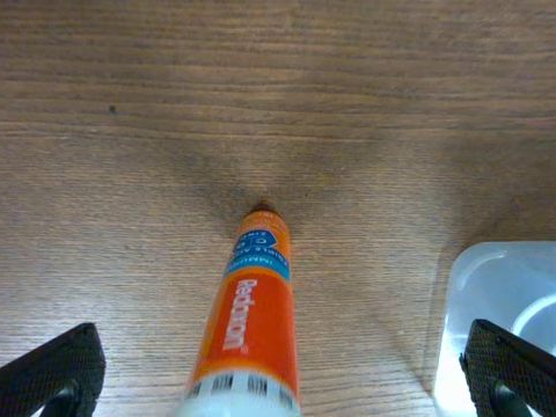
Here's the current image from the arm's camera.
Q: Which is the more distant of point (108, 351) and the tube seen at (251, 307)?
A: Point (108, 351), it's more distant.
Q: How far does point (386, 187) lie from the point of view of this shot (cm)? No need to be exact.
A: About 20 centimetres.
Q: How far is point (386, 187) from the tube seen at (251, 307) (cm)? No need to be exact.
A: My estimate is 12 centimetres.
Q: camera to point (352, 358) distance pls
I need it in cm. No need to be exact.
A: 22 centimetres from the camera.
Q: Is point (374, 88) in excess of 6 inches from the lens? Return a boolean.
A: true
